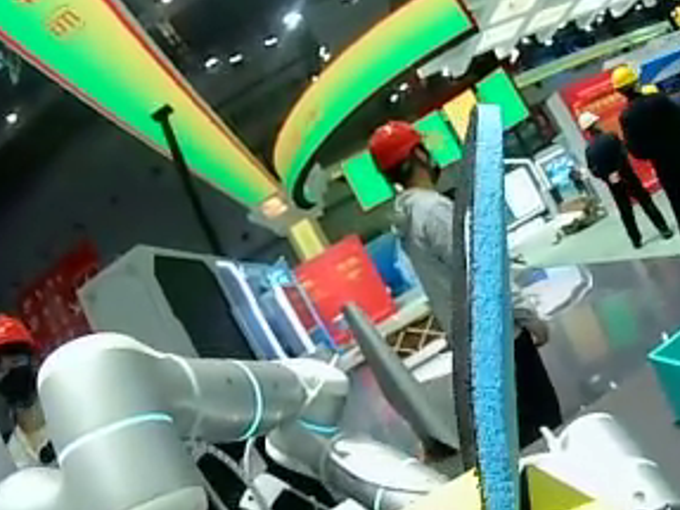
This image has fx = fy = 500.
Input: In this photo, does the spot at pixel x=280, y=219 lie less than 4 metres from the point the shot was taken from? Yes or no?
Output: no
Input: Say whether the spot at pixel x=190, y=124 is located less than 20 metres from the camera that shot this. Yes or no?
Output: yes
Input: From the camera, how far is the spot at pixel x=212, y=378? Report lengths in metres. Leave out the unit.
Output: 0.52
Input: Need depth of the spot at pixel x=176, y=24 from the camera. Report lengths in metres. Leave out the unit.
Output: 6.18
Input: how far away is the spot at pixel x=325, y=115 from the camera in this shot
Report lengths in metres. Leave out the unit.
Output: 7.70
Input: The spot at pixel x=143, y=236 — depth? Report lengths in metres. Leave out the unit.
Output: 7.34
